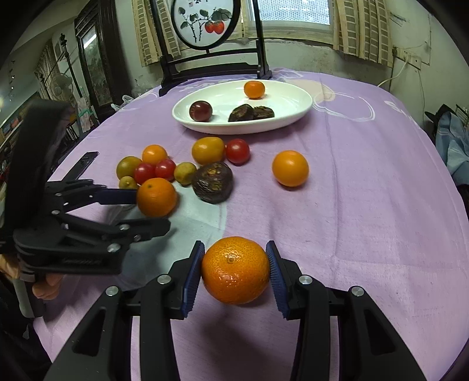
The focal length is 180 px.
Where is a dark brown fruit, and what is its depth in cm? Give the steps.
Position in the image: (212, 181)
Endpoints: (193, 189), (232, 177)
Apparent size = √((232 - 193)² + (189 - 177)²) = 41 px
Actual size ≈ 4.1 cm
Distance = focal length × actual size / apparent size = 180 × 4.1 / 41 = 18.0 cm
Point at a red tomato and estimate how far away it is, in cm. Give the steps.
Position in the image: (236, 152)
Endpoints: (225, 151), (249, 151)
Apparent size = 249 - 225 = 24 px
Actual size ≈ 2.9 cm
Distance = focal length × actual size / apparent size = 180 × 2.9 / 24 = 21.8 cm
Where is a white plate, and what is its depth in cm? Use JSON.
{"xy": [289, 101], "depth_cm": 31.5}
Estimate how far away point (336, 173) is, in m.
0.187
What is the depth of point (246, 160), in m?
0.220
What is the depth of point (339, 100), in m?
0.305
